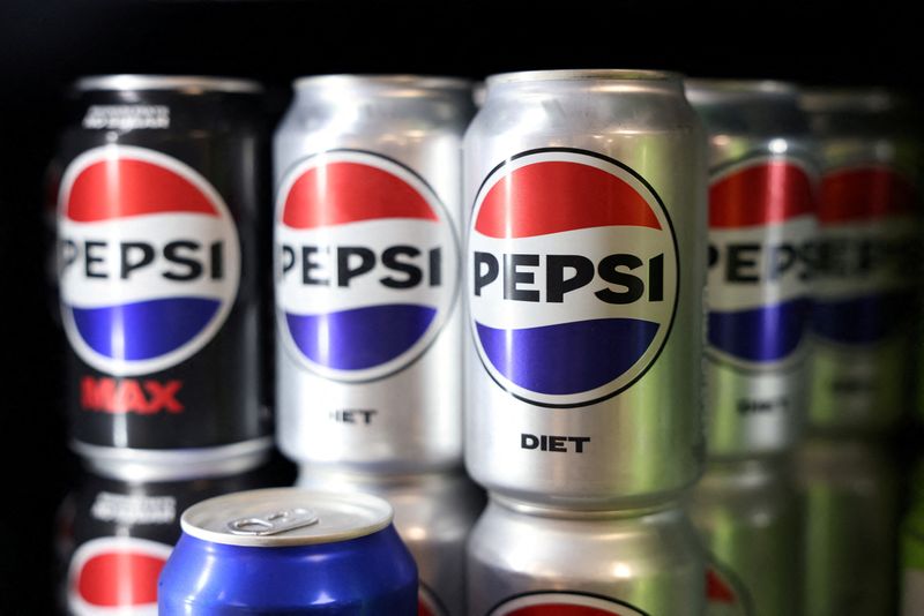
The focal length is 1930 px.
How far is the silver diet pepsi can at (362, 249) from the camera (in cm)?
53.5
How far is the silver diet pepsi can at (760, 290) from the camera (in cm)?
55.1
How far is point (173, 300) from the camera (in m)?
0.55
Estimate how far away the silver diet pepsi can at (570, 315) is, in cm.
49.4
